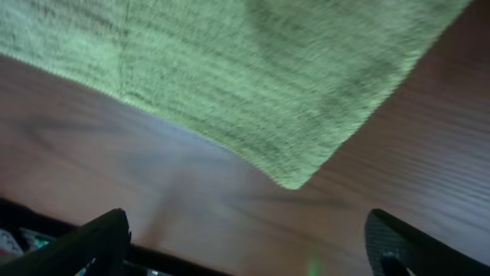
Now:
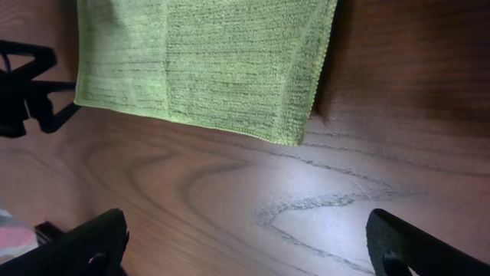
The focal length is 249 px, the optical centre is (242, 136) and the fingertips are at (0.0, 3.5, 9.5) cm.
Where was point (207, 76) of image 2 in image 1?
[193, 72]
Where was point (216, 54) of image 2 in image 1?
[215, 55]
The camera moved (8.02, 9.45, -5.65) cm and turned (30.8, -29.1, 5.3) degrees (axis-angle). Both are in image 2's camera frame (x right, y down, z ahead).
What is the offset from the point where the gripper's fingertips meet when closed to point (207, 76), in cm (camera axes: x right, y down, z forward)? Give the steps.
Match in image 1: (193, 72)
Lens distortion: small
Without the rotation = (193, 72) rotated by (-30.8, 29.1, -5.3) degrees = (327, 211)
Shift in y = 211 − 76 = 135 px
Pixels from centre = 211 − 136 = 75 px
Depth = (focal length × move down − pixels from centre × move ahead) / shift = (249 × 9.45 − 75 × (-5.65)) / 135 = (2353.05 − (-423.75)) / 135 = 2776.8 / 135 = 20.6 cm
Right of the camera = (x − centre x) × depth / focal length = (207 − 242) × 20.6 / 249 = -2.9 cm
Down from the camera = (y − centre y) × depth / focal length = (76 − 136) × 20.6 / 249 = -5.0 cm
From the fingertips = (right, down, depth) − fingertips = (-2.9, -5.0, 20.6) − (0.0, 3.5, 9.5) = (-2.9, -8.5, 11.1) cm
Between the fingers? no
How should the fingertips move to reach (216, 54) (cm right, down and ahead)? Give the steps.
Match in image 1: (215, 55)
Lens distortion: small
Without the rotation = (215, 55) rotated by (-30.8, 29.1, -5.3) degrees = (348, 191)
Shift in y = 191 − 54 = 137 px
Pixels from centre = 191 − 136 = 55 px
Depth = (focal length × move down − pixels from centre × move ahead) / shift = (249 × 9.45 − 55 × (-5.65)) / 137 = (2353.05 − (-310.75)) / 137 = 2663.8 / 137 = 19.4 cm
Right of the camera = (x − centre x) × depth / focal length = (216 − 242) × 19.4 / 249 = -2.0 cm
Down from the camera = (y − centre y) × depth / focal length = (54 − 136) × 19.4 / 249 = -6.4 cm
From the fingertips = (right, down, depth) − fingertips = (-2.0, -6.4, 19.4) − (0.0, 3.5, 9.5) = (-2.0, -9.9, 9.9) cm
Between the fingers? no
